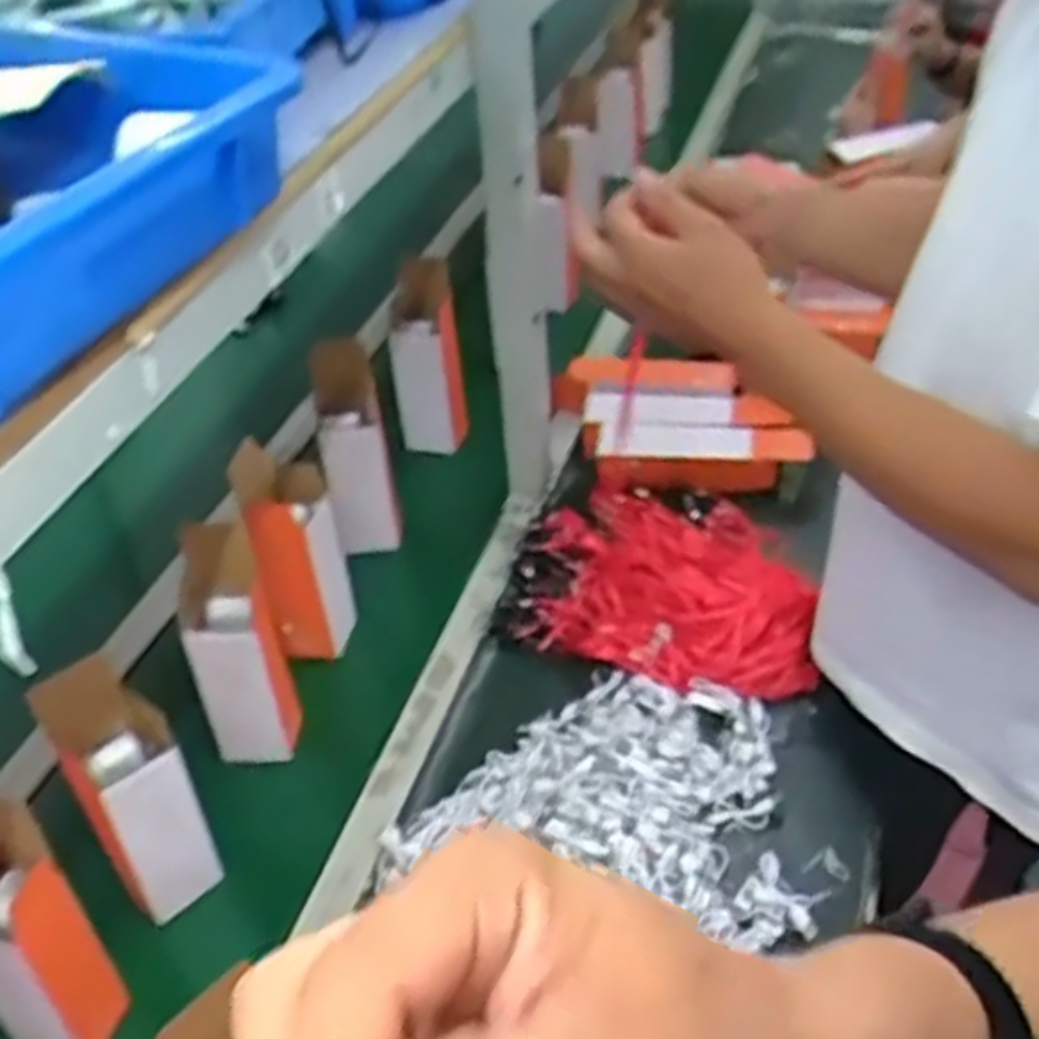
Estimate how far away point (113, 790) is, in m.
0.84
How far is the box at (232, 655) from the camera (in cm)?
98.9
